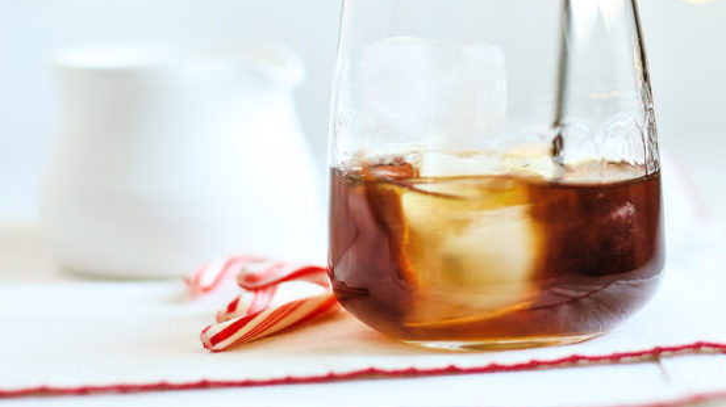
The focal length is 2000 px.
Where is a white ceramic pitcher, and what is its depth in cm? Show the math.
Pixel: (179, 160)
Opposite edges: (49, 167), (309, 152)
Size in the image = √((309 - 49)² + (167 - 152)²) = 260 px
True size ≈ 8.2 cm
Distance = focal length · true size / size in the image = 2000 · 8.2 / 260 = 63.1 cm
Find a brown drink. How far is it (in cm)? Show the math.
Pixel: (495, 252)
Opposite edges: (329, 252), (662, 250)
Size in the image = √((662 - 329)² + (252 - 250)²) = 333 px
True size ≈ 8.3 cm
Distance = focal length · true size / size in the image = 2000 · 8.3 / 333 = 49.8 cm
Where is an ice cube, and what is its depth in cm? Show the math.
Pixel: (429, 96)
Opposite edges: (355, 99), (505, 92)
Size in the image = √((505 - 355)² + (99 - 92)²) = 150 px
True size ≈ 3.8 cm
Distance = focal length · true size / size in the image = 2000 · 3.8 / 150 = 50.7 cm
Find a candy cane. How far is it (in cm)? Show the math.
Pixel: (266, 321)
Opposite edges: (201, 342), (336, 299)
Size in the image = √((336 - 201)² + (342 - 299)²) = 142 px
True size ≈ 3.7 cm
Distance = focal length · true size / size in the image = 2000 · 3.7 / 142 = 52.1 cm
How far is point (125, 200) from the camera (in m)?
0.620
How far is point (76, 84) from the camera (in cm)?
63.5
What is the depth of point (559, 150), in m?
0.503
